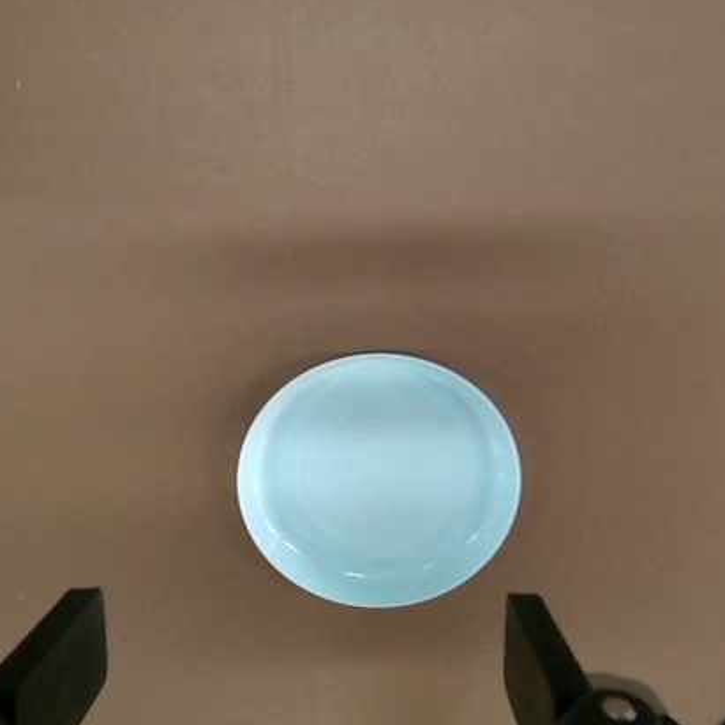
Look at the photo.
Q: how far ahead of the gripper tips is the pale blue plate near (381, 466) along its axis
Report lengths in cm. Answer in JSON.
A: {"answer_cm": 29.2}
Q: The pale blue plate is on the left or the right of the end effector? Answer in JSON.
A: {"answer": "right"}
